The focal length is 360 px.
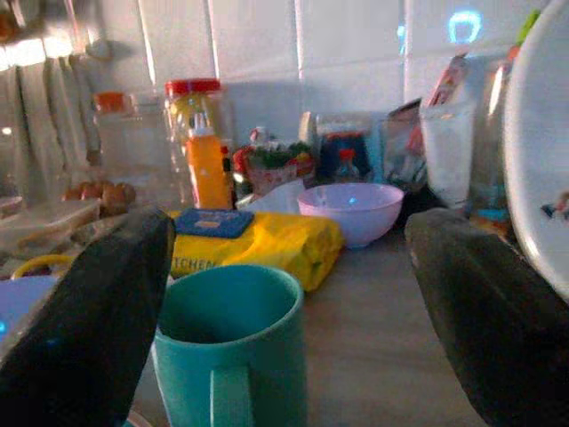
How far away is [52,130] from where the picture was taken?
0.84 meters

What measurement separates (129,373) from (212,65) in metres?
0.71

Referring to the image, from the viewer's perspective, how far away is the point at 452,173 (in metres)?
0.48

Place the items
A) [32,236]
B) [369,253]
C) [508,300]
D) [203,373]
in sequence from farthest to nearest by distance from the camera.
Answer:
[32,236] > [369,253] > [203,373] > [508,300]

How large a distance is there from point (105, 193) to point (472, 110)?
0.64 metres

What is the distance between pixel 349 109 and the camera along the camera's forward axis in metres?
0.61

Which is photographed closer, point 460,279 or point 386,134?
point 460,279

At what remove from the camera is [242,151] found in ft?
1.85

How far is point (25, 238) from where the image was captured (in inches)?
19.49

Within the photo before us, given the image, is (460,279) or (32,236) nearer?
(460,279)

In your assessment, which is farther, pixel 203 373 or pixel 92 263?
pixel 203 373

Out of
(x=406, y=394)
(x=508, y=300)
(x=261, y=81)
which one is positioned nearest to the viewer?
(x=508, y=300)

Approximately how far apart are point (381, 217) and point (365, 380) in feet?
0.75

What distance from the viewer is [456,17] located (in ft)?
1.61

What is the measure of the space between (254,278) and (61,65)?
2.603 feet

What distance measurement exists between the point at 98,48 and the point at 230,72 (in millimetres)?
314

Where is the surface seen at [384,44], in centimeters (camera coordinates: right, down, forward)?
(15.3, -24.7, 54.7)

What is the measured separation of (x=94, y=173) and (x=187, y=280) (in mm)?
680

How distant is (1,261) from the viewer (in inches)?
17.45

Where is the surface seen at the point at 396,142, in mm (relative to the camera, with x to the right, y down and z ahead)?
(168, -97, 542)

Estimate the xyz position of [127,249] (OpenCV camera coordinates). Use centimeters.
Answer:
(-3.1, 0.8, 7.1)

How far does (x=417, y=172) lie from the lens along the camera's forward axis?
1.700ft

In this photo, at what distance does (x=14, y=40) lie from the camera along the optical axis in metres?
0.85
